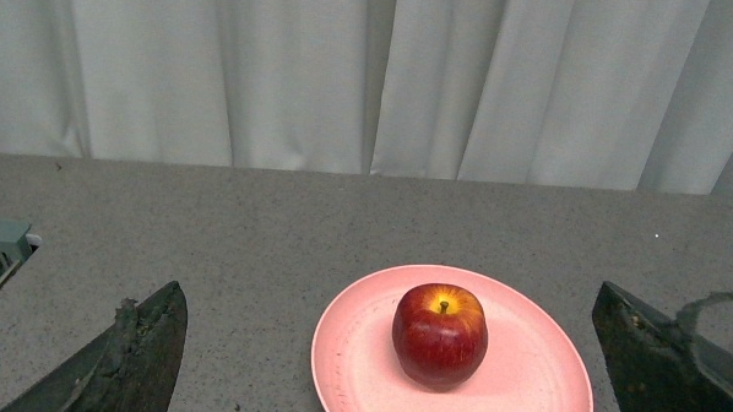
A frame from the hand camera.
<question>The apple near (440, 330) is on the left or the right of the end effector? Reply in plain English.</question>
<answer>Relative to my fingers, the apple near (440, 330) is on my right.</answer>
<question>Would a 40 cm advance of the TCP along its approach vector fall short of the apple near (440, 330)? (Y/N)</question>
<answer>N</answer>
